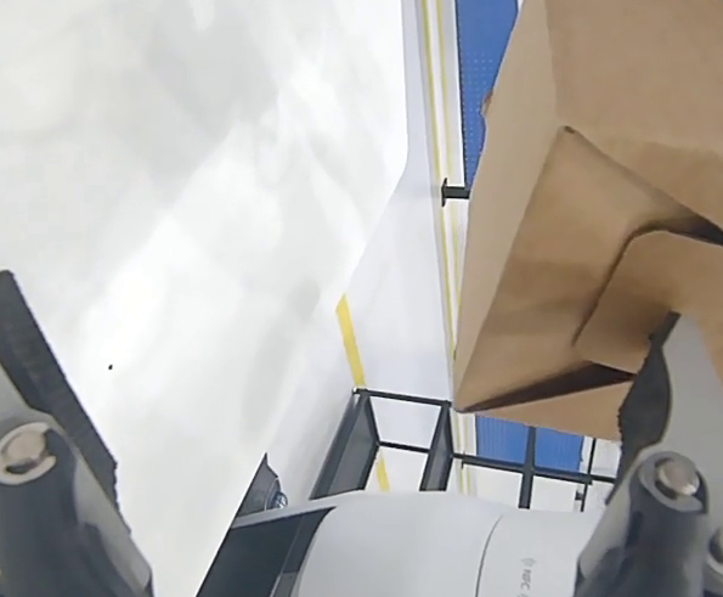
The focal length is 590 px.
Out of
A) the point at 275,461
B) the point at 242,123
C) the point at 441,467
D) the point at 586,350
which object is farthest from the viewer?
the point at 441,467

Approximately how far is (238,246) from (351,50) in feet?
0.855

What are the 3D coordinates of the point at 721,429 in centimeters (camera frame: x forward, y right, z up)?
(9.5, 6.0, -2.2)

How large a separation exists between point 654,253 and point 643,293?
0.011 metres

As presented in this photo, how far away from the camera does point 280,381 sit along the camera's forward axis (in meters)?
0.469

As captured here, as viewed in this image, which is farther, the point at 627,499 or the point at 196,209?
the point at 196,209

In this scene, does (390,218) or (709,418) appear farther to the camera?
(390,218)

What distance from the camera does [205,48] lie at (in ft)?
1.038

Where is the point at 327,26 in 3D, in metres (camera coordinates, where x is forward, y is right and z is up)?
(0.474, -0.028, 0.224)

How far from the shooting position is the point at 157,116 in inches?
11.25

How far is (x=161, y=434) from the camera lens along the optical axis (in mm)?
318

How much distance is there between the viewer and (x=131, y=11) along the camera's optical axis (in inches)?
10.21

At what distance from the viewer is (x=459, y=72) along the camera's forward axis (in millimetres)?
3140

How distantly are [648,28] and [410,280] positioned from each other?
2.959 metres

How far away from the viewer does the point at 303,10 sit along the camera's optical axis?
427mm

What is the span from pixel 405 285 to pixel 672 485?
291.5cm

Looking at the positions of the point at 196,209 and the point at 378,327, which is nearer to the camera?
the point at 196,209

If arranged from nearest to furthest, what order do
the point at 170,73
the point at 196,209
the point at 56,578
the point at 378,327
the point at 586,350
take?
the point at 56,578, the point at 586,350, the point at 170,73, the point at 196,209, the point at 378,327

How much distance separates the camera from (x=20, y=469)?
0.247 feet

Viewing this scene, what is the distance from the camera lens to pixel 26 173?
0.215m

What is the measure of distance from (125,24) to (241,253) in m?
0.160

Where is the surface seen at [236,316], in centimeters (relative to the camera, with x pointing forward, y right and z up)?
(38.6, -8.3, -1.2)

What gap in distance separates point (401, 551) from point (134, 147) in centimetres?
43.7
